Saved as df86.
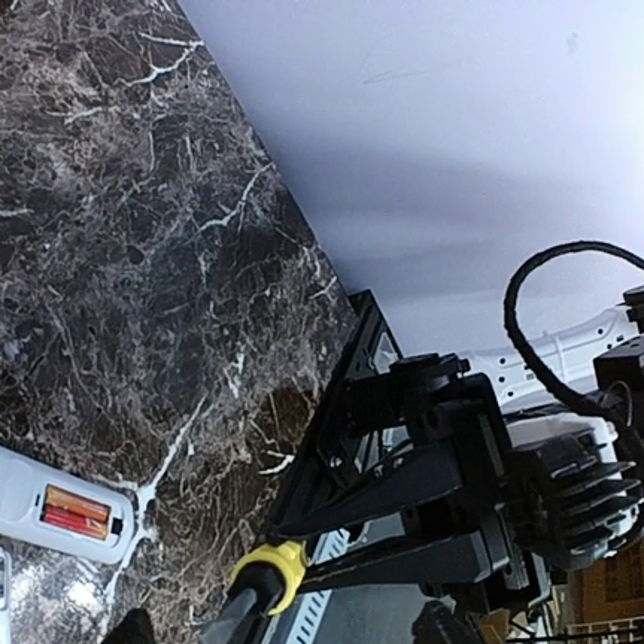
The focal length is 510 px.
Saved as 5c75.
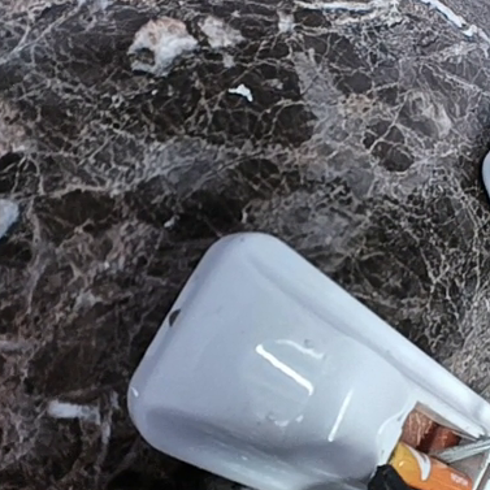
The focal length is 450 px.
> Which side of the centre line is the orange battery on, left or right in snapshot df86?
left
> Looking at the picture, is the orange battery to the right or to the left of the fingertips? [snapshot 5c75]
right
